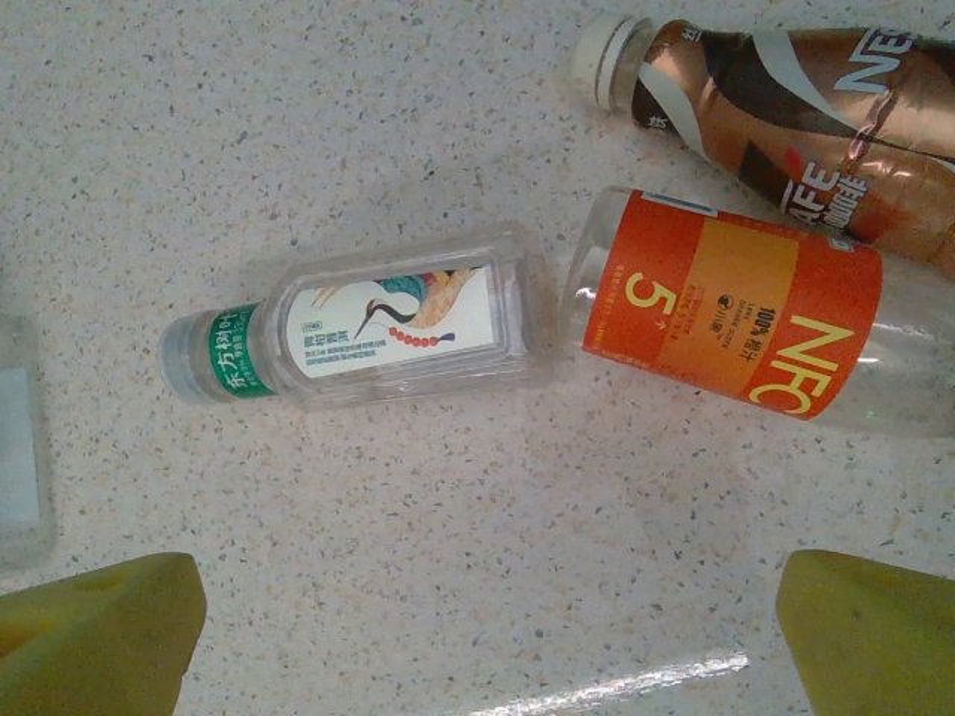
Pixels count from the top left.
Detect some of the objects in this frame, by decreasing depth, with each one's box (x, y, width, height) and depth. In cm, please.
- clear plastic container: [0, 315, 55, 256], 32.6 cm
- clear plastic container: [158, 224, 396, 186], 19.1 cm
- clear plastic container: [560, 188, 395, 249], 16.4 cm

